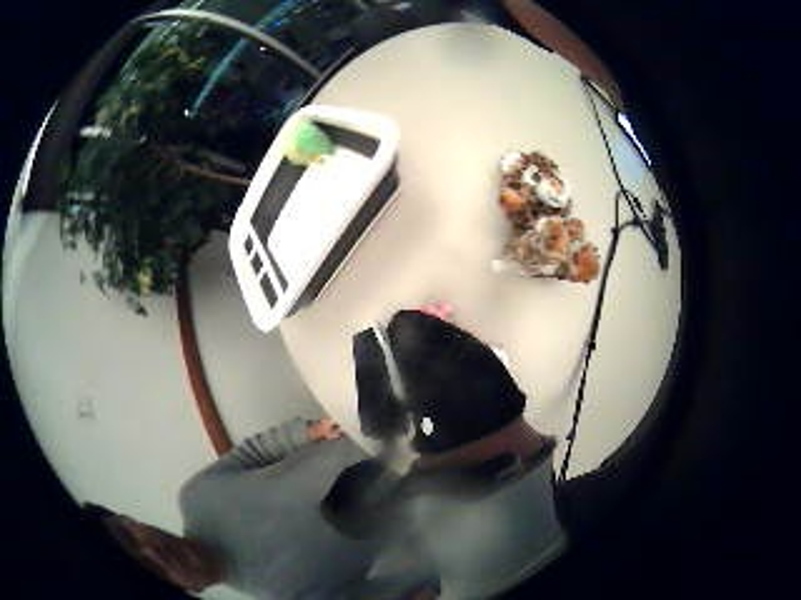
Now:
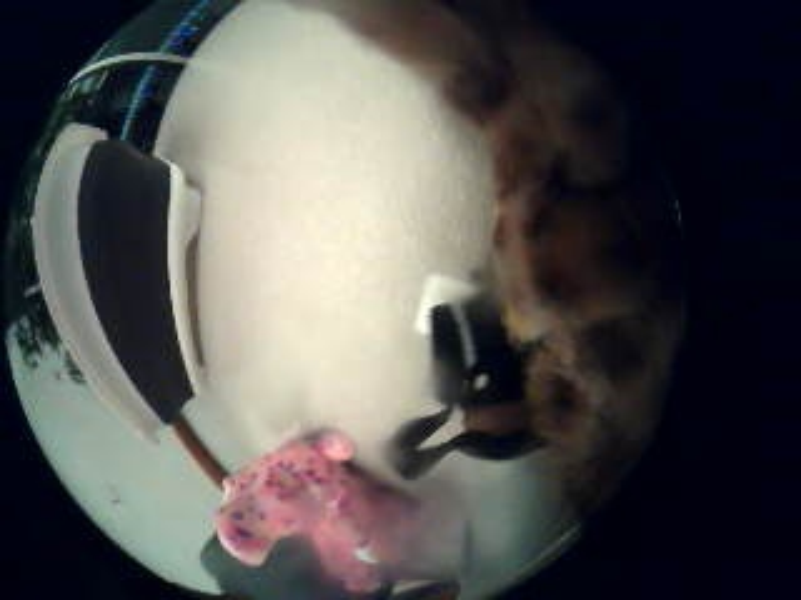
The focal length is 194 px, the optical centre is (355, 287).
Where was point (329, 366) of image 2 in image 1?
[455, 269]
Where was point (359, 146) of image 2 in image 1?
[481, 202]
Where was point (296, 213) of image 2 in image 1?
[456, 215]
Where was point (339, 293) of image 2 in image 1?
[466, 243]
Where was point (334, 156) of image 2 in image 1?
[473, 202]
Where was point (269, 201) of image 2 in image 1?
[444, 207]
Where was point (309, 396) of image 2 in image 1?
[438, 285]
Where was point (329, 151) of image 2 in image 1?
[471, 200]
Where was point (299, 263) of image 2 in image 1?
[453, 231]
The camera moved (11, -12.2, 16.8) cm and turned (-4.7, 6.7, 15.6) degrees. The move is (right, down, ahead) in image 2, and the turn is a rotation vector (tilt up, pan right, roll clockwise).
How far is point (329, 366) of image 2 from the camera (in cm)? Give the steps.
Same point in image 1: (455, 269)
Lens distortion: small
Without the rotation = (455, 269) rotated by (4.7, -6.7, -15.6) degrees = (419, 232)
Parallax in y = 232 - 366 = -134 px
Pixels from centre = 232 - 287 = -55 px
Depth = (focal length * move down - pixels from centre * move ahead) / parallax = (194 * (-12.2) - (-55) * 16.8) / (-134) = (-2366.8 - (-924)) / (-134) = -1442.8 / (-134) = 10.8 cm
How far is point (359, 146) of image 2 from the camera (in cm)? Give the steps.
Same point in image 1: (481, 202)
Lens distortion: too large to triangulate
Estimated depth: about 7.1 cm
